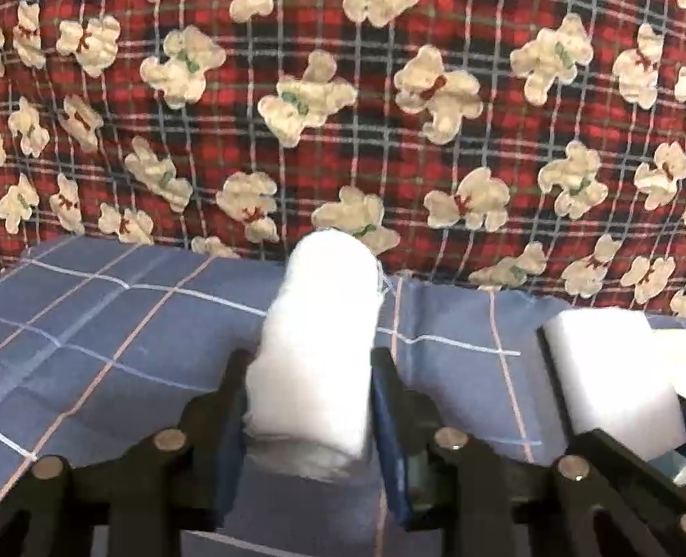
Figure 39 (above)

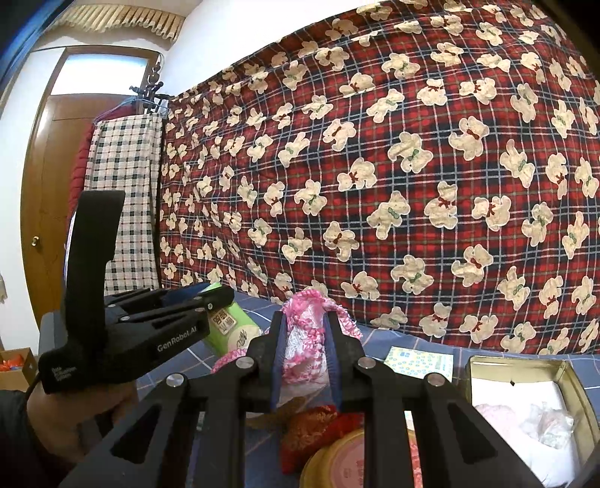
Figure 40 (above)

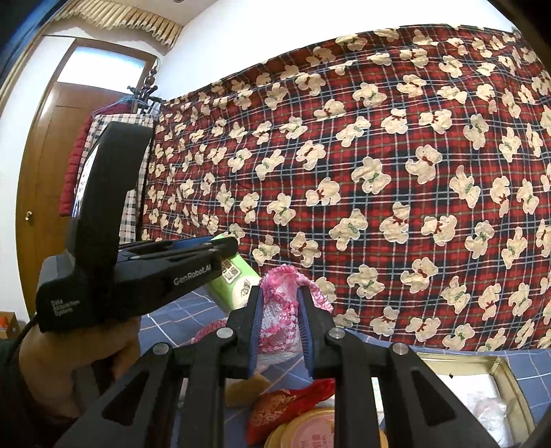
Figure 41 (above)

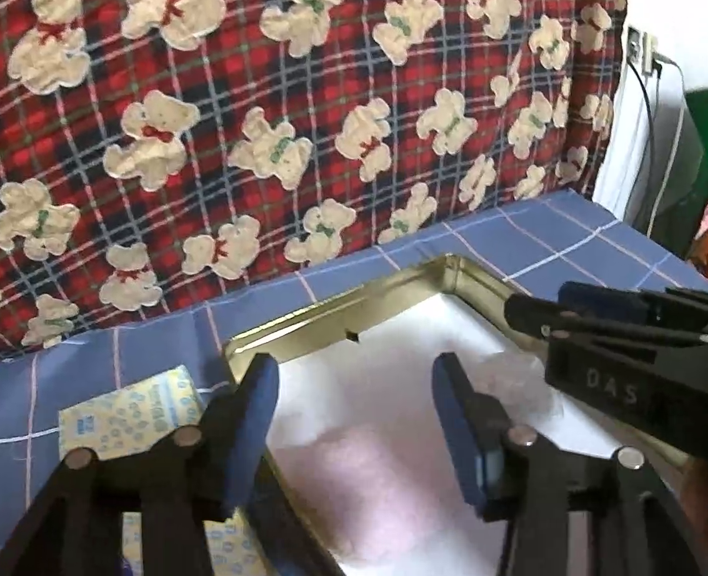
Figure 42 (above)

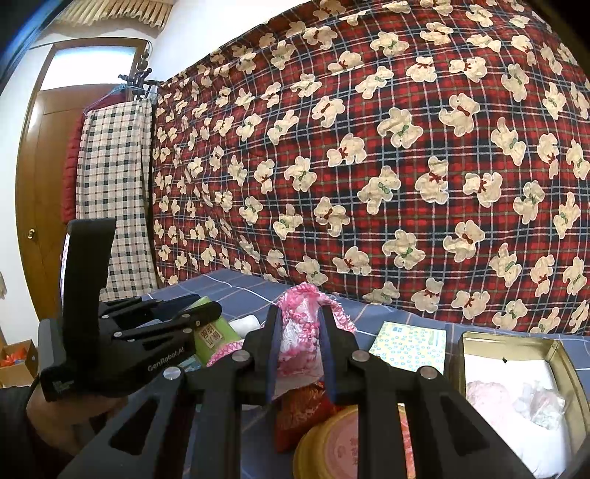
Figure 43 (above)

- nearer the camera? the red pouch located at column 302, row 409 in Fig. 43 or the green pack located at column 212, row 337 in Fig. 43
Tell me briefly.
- The red pouch, by the look of it.
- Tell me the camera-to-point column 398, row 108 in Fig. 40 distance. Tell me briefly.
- It's about 31.4 cm away.
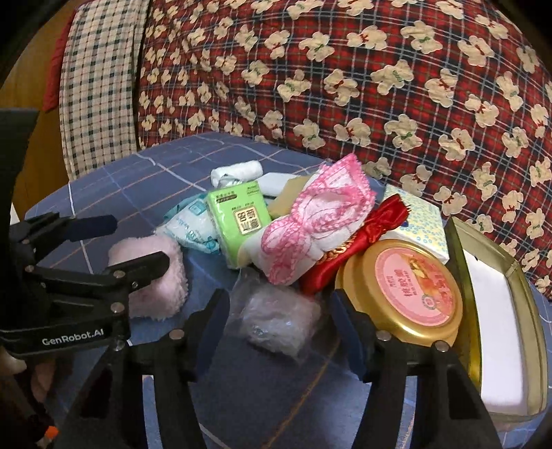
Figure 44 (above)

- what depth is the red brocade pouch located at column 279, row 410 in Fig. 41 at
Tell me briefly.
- Somewhere near 16.1 cm.
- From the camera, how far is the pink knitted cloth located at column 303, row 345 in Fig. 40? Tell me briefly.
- Roughly 11.5 cm from the viewpoint.
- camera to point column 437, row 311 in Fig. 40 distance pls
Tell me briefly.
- That's 35.3 cm.
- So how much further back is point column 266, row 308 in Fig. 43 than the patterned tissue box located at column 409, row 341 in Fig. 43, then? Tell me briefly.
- By about 21.1 cm.
